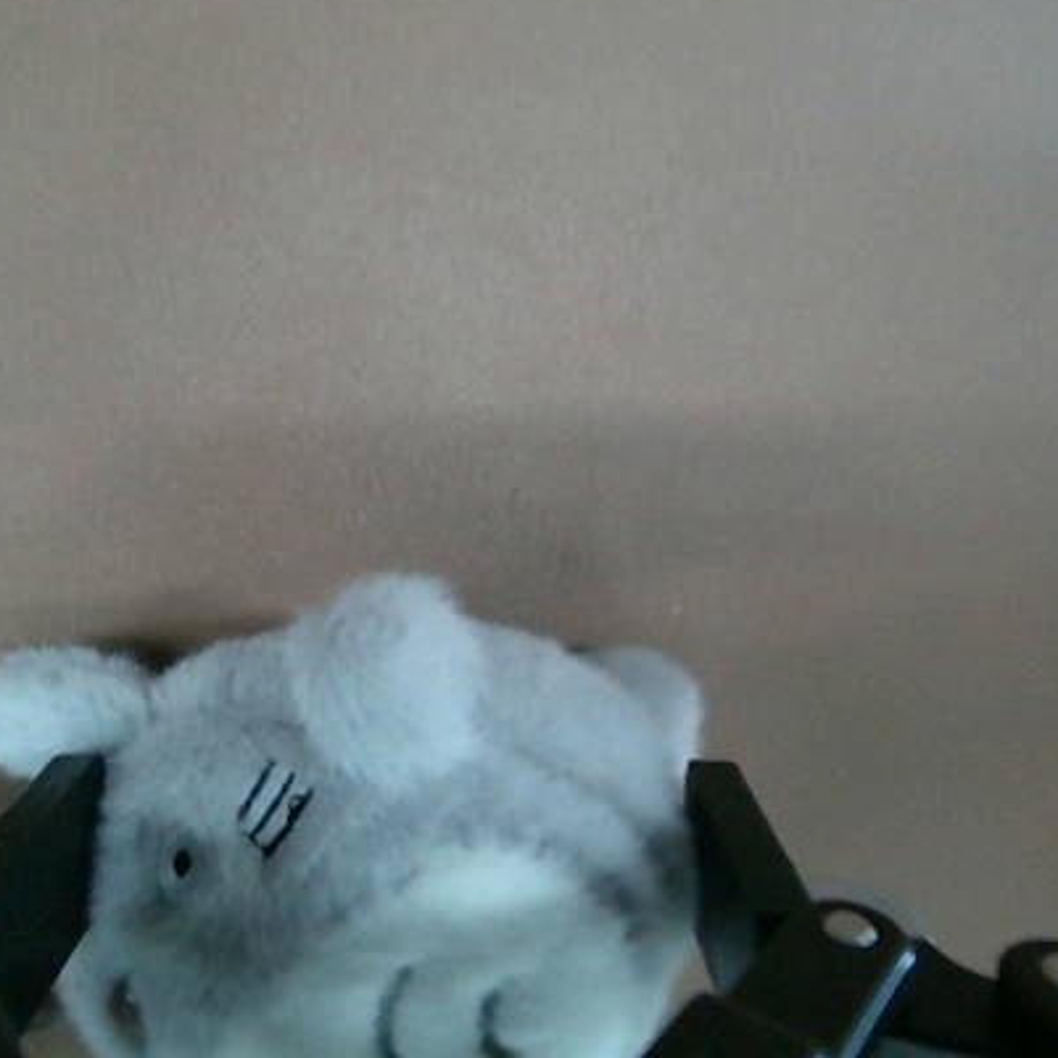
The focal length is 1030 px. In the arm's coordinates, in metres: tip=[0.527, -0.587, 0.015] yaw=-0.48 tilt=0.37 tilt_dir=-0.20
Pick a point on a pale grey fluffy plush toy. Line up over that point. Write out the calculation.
Pale grey fluffy plush toy: pixel (394, 835)
Spot straight below the gripper: (395, 822)
Offset right in the picture ≈ -0.011 m
Offset up in the picture ≈ 0.013 m
Picture right, in the arm's axes = (cos(yaw), sin(yaw)) = (cos(-0.48), sin(-0.48)) = (0.887, -0.462)
Picture up, in the arm's axes = (-sin(yaw), cos(yaw)) = (0.462, 0.887)
Move = offset right × picture right + offset up × picture up = -0.011 × (0.887, -0.462) + 0.013 × (0.462, 0.887) = (-0.004, 0.017) m
Goal = tip + move = (0.527, -0.587) + (-0.004, 0.017) = (0.523, -0.570) m
Length of the move = √((-0.004)² + 0.017²) = 0.017 m
Already lined up (within 0.02 m)? 0.017 < 0.02, so yes
